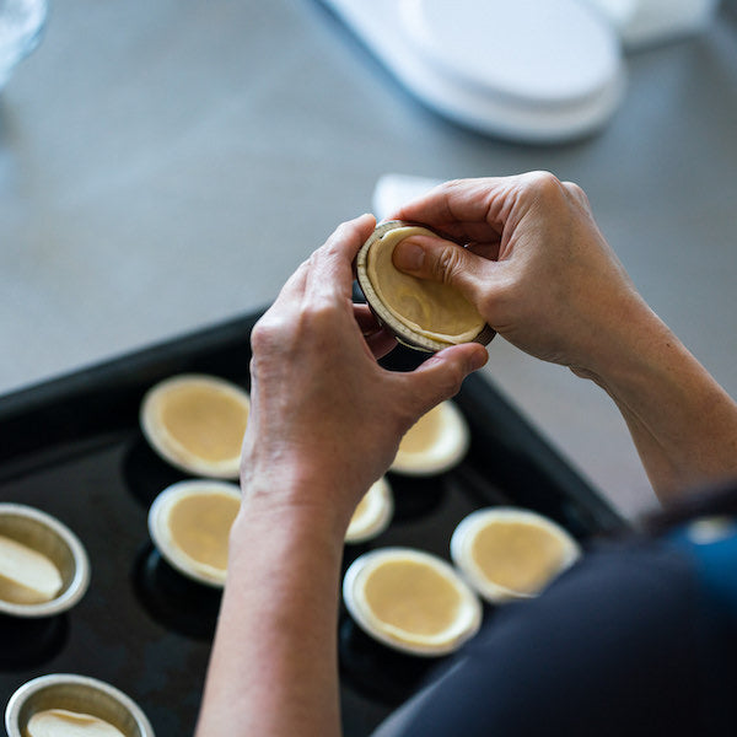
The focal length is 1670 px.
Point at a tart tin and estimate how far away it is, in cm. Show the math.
Location: (382, 308)
Edge pixels: (364, 243), (436, 351)
Size in the image = sqrt((436 - 364)^2 + (351 - 243)^2) = 130 px
True size ≈ 5.8 cm
Distance = focal length * true size / size in the image = 1670 * 5.8 / 130 = 74.5 cm
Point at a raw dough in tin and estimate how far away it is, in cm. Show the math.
Location: (420, 295)
Edge pixels: (371, 247), (468, 342)
Size in the image = sqrt((468 - 371)^2 + (342 - 247)^2) = 136 px
True size ≈ 6.3 cm
Distance = focal length * true size / size in the image = 1670 * 6.3 / 136 = 77.4 cm
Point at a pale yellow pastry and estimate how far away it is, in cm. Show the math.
Location: (410, 601)
Edge pixels: (345, 574), (477, 629)
Size in the image = sqrt((477 - 345)^2 + (629 - 574)^2) = 143 px
True size ≈ 8.0 cm
Distance = focal length * true size / size in the image = 1670 * 8.0 / 143 = 93.4 cm
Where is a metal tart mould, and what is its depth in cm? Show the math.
Location: (394, 315)
Edge pixels: (366, 241), (446, 347)
Size in the image = sqrt((446 - 366)^2 + (347 - 241)^2) = 133 px
True size ≈ 5.9 cm
Distance = focal length * true size / size in the image = 1670 * 5.9 / 133 = 74.1 cm
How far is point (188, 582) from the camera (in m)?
0.91
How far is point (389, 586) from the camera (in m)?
0.94
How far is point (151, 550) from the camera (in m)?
0.92
